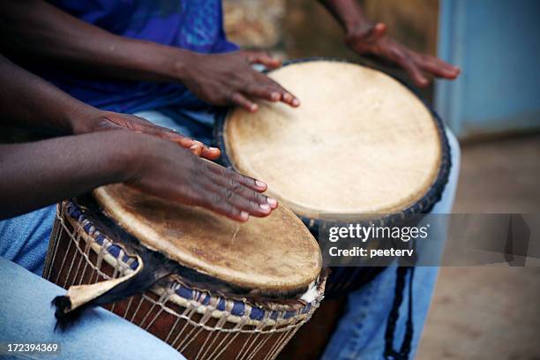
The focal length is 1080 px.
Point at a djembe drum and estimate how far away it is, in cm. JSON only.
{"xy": [340, 152], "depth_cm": 155.2}
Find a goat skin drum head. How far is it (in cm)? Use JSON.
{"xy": [219, 239], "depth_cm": 125.7}
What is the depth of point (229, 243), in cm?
126.1
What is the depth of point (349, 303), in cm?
176.3
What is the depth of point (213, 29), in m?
1.74
